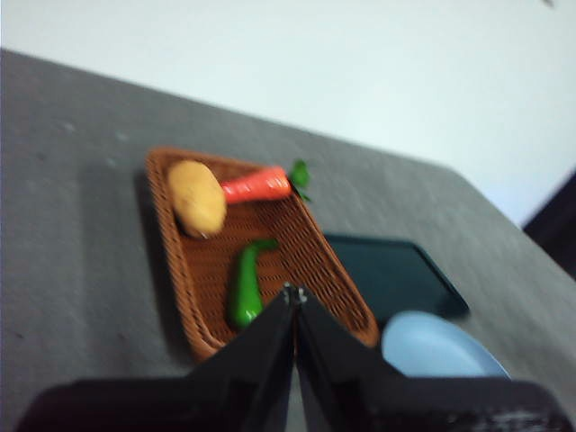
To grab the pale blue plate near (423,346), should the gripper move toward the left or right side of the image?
right

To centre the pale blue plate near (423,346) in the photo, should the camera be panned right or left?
right

